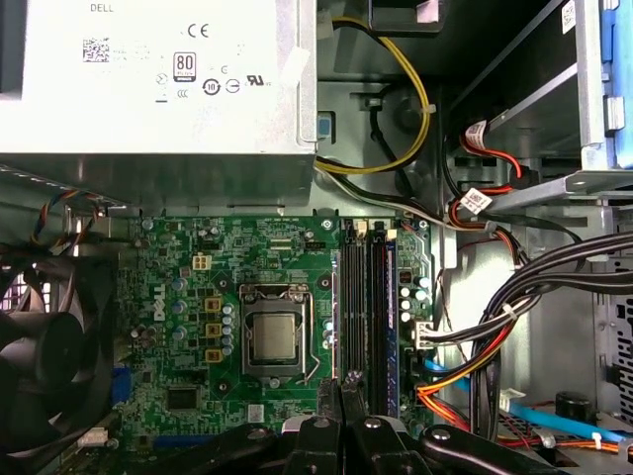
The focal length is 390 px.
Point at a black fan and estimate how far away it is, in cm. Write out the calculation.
Location: (55, 341)
Endpoints: (56, 256), (56, 453)
Size in the image = 453 - 256 = 197 px
Actual size ≈ 9.3 cm
Distance = focal length · actual size / size in the image = 390 · 9.3 / 197 = 18.4 cm
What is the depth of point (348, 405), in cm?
12.5
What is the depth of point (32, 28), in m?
0.149
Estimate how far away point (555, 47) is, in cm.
17.9
